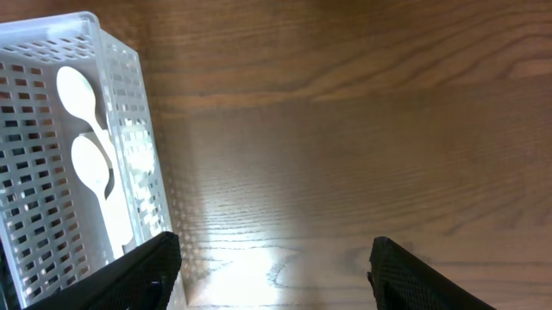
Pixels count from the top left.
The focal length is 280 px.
<question>What's the lateral misalignment of the white basket at (53, 228) relative to the jaws (cm)? Say it as you would aloud.</question>
<answer>Twenty-three centimetres to the left</answer>
<question>Euclidean distance, fingertips → the white spoon at (87, 158) (cm)? Say it as you would aloud.</question>
<answer>Thirty centimetres</answer>
<question>Estimate how far from the lens the white basket at (53, 228) is. (in cm) Say it as you would aloud.</question>
<answer>Twenty-nine centimetres</answer>
